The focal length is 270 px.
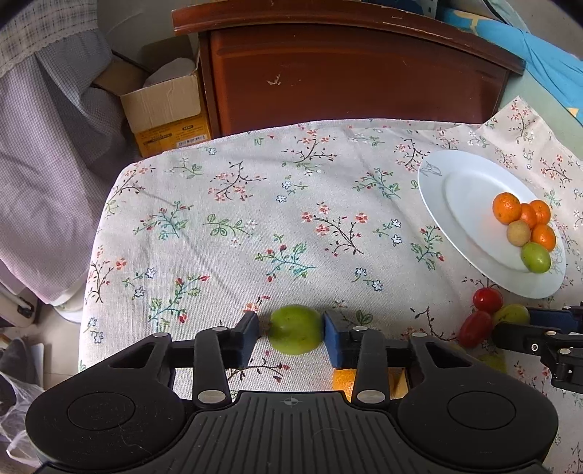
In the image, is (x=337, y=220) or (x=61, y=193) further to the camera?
(x=61, y=193)

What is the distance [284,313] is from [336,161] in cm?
18.6

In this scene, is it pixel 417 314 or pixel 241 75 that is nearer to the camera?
pixel 417 314

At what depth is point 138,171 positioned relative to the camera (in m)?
0.251

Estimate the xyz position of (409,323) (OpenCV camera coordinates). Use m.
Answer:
(0.080, 0.049, 0.169)

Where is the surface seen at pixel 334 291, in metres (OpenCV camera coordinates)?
(0.029, 0.027, 0.184)

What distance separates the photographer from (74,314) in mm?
453

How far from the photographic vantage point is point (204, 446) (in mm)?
41

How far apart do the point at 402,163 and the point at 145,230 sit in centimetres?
27.1

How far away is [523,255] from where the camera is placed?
18.7 cm

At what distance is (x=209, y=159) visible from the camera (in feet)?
0.884

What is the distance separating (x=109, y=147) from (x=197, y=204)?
0.879 feet

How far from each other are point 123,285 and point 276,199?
148mm

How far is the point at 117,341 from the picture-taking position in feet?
0.494

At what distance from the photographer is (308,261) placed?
0.198m

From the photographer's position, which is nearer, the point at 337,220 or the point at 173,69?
the point at 337,220

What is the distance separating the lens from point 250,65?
0.228m

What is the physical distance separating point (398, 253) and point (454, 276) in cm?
5.2

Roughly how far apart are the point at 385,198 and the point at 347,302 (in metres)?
0.114

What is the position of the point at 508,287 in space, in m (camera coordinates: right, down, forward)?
(0.175, 0.029, 0.168)

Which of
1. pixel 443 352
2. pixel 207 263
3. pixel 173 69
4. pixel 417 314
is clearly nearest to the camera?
pixel 443 352

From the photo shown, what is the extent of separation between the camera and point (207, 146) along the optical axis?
278 mm

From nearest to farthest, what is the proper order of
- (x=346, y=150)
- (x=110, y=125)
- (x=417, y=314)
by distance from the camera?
(x=417, y=314), (x=346, y=150), (x=110, y=125)
